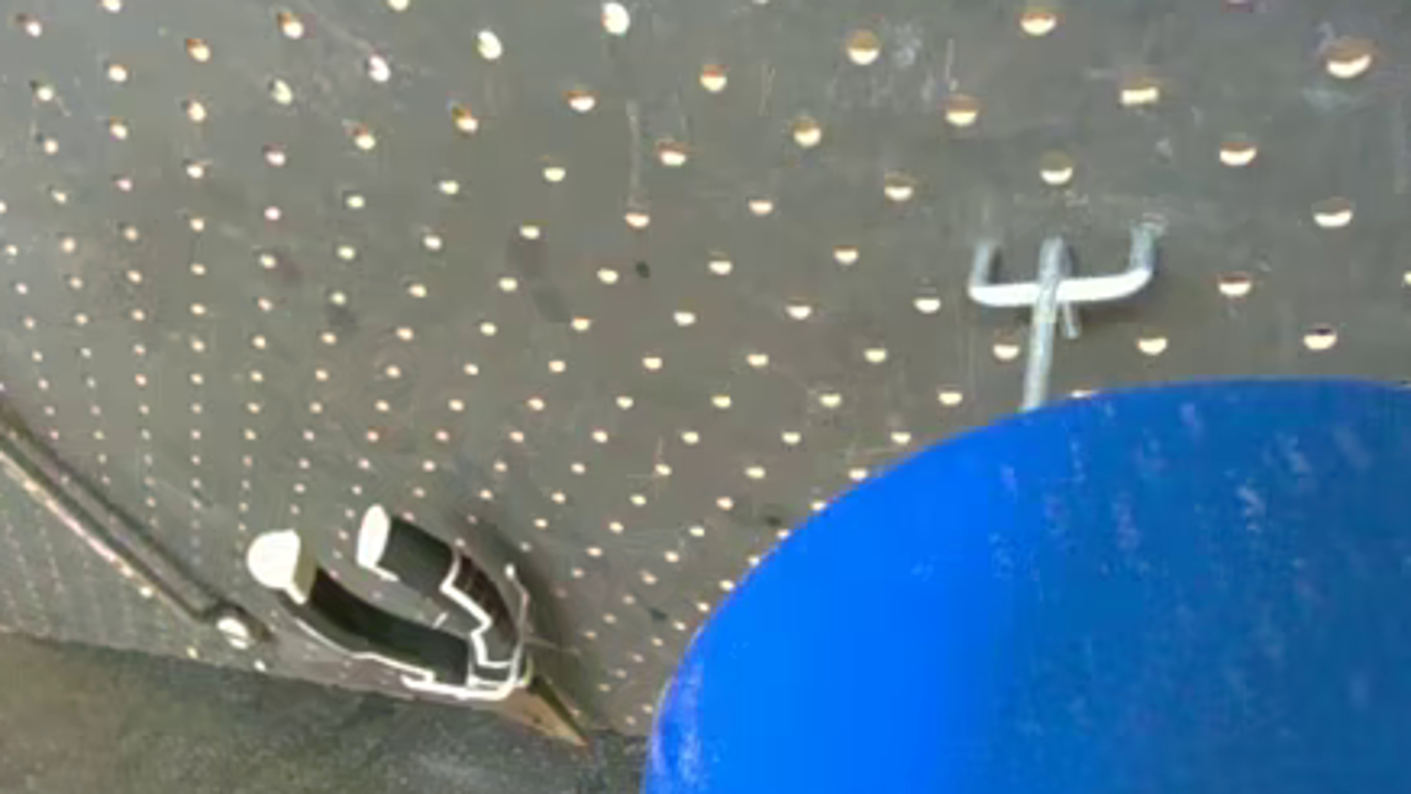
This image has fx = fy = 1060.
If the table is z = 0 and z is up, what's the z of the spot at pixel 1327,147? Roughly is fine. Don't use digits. Twenty-four centimetres
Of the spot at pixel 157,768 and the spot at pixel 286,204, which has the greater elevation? The spot at pixel 286,204
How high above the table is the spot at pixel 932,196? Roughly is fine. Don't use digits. Twenty-four centimetres
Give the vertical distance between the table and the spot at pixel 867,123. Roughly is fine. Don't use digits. Twenty-six centimetres
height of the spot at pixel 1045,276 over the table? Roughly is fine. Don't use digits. Twenty-three centimetres
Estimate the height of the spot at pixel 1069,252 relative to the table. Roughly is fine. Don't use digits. Twenty-three centimetres
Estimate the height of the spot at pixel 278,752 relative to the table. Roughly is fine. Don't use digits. Zero centimetres
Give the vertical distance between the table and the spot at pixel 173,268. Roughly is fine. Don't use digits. Twenty-five centimetres
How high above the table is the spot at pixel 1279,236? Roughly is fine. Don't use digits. Twenty-three centimetres
